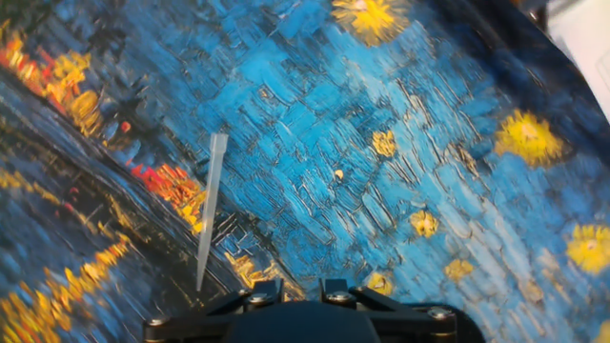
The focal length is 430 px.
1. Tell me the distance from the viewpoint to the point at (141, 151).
Depth: 38.4 cm.
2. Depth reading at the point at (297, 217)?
Maybe 38.9 cm.
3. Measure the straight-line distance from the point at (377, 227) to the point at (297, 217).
Roughly 7.4 cm.
